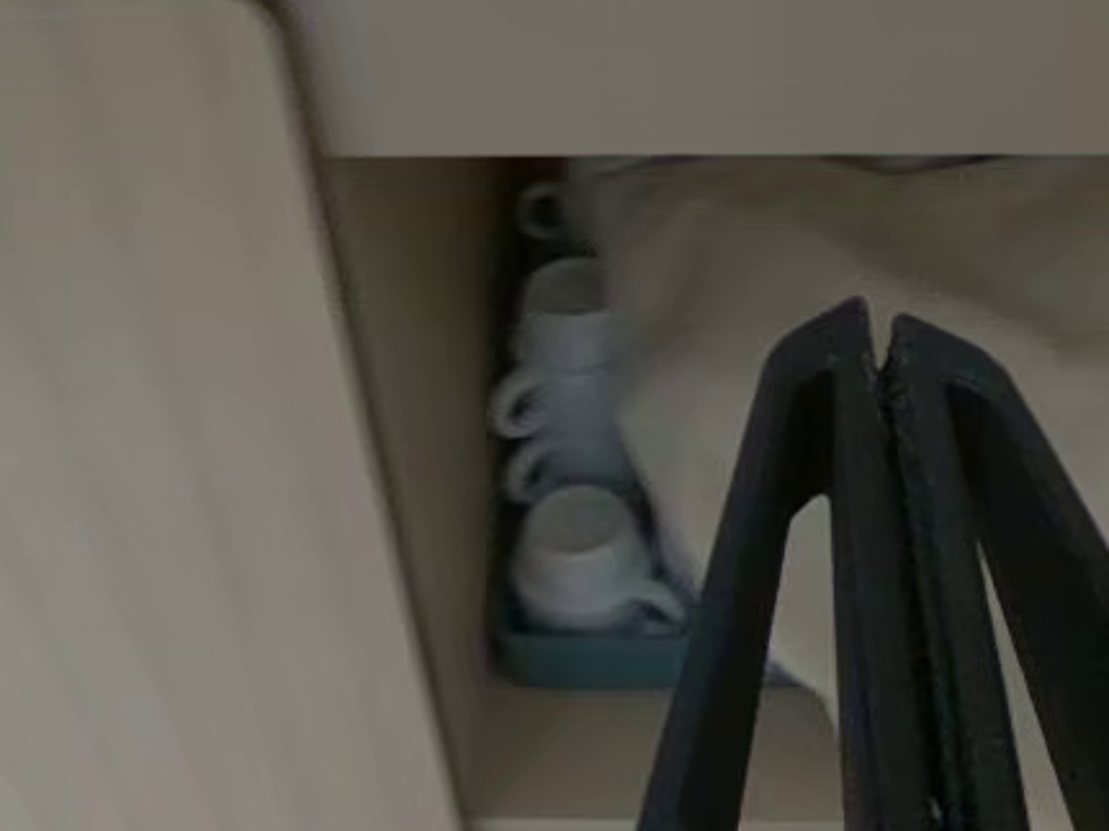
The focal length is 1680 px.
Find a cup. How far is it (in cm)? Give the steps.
Position in the image: (590, 590)
Endpoints: (599, 490), (599, 631)
Apparent span = 631 − 490 = 141 px
Physical span ≈ 7.2 cm
Depth = focal length × physical span ÷ apparent span = 1680 × 7.2 ÷ 141 = 85.8 cm
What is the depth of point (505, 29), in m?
0.52
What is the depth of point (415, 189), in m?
0.70
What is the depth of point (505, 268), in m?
0.89
